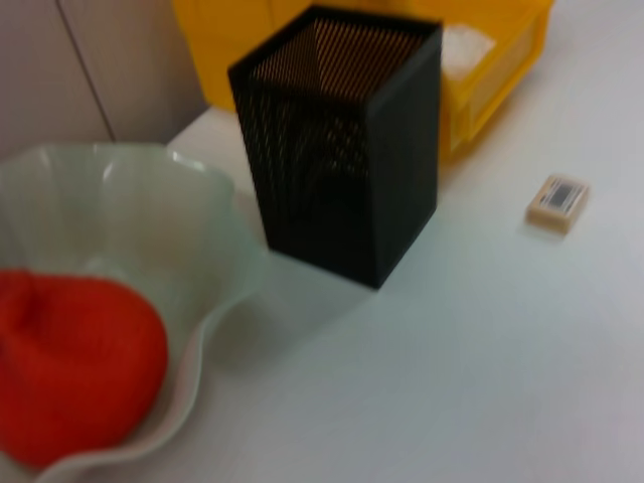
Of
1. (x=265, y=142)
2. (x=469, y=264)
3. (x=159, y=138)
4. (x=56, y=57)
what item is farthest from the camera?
(x=159, y=138)

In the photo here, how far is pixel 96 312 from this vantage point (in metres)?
0.26

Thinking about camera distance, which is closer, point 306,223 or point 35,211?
point 306,223

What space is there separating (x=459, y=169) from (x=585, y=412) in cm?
16.8

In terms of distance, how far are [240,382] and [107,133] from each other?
0.761 ft

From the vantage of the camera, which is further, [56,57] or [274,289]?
[56,57]

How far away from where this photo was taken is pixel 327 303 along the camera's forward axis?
1.022ft

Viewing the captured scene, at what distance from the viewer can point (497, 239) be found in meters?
0.33

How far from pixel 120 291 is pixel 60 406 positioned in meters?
0.06

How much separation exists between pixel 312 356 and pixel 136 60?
26.5 centimetres

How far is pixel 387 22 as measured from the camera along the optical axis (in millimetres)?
290

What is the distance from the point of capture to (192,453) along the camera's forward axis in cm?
26.3

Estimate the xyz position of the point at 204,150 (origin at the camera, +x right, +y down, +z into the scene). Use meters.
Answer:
(-0.075, -0.064, 0.423)

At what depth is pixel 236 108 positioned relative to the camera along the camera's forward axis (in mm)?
280

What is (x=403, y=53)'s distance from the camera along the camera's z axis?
0.967ft

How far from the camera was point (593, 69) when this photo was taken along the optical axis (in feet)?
1.42

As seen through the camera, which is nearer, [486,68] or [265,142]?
[265,142]

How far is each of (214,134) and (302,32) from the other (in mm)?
148

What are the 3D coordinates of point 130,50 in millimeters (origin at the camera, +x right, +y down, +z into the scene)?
(-128, -134, 429)

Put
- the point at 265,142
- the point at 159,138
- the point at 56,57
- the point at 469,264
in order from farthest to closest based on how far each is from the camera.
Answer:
the point at 159,138, the point at 56,57, the point at 469,264, the point at 265,142

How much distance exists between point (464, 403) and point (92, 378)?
0.15 meters

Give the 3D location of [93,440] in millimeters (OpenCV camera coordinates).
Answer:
(-87, 78, 244)

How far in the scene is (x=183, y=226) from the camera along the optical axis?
32.7 centimetres
